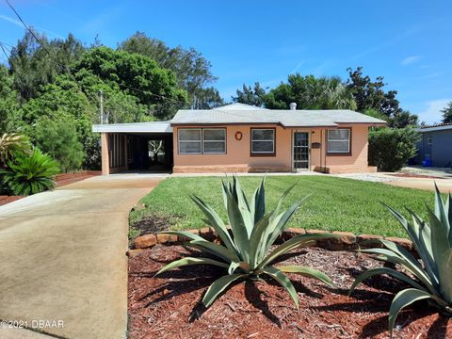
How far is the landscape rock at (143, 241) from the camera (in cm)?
414.5
